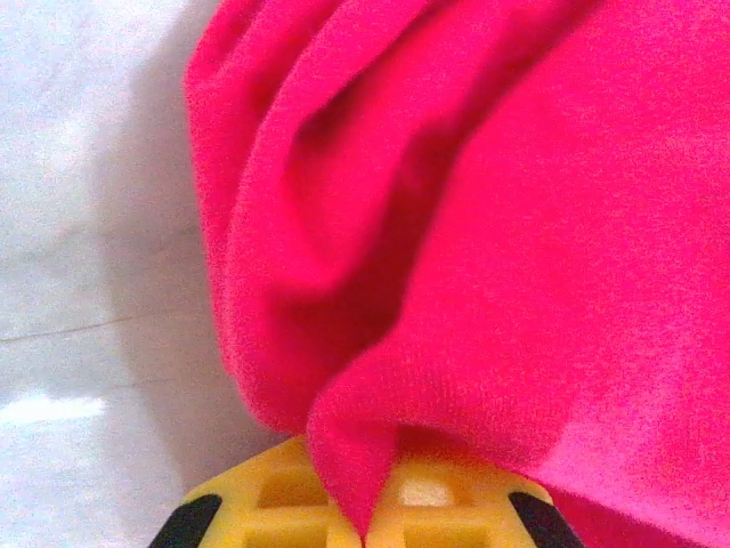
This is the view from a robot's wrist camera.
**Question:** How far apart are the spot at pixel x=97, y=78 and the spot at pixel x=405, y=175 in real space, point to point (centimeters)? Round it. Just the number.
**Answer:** 5

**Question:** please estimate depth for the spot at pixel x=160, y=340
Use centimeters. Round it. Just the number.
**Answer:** 9

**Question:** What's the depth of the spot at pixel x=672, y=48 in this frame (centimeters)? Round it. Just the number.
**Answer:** 8

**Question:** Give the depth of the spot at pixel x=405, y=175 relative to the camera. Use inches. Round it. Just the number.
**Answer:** 3

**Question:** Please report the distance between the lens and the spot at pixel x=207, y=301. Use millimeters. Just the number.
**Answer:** 92

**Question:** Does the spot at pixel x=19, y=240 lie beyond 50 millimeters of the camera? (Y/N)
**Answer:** Y

